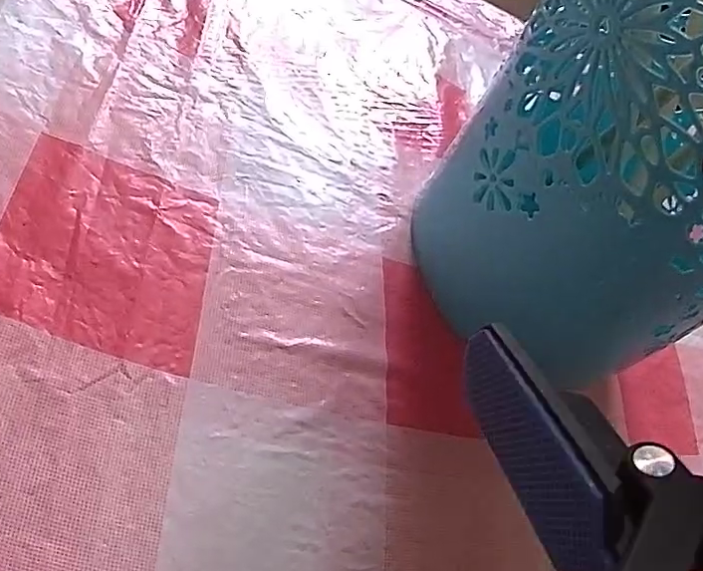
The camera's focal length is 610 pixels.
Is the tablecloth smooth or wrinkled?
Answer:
The tablecloth is wrinkled.
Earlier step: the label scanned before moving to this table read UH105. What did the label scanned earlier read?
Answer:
The label read UH105.
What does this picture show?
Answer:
It shows a teal container with a cut-out floral pattern on a checked plastic-looking tablecloth, with part of a dark gripper in front of it.
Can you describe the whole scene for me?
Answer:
A teal container with flower-shaped cutouts stands on a shiny, wrinkled tablecloth with red, pink and white checks. A dark gripper finger reaches in from the lower right, near the container. Bright light reflects off the cloth toward the top of the view.
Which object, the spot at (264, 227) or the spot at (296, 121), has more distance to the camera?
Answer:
The spot at (296, 121).
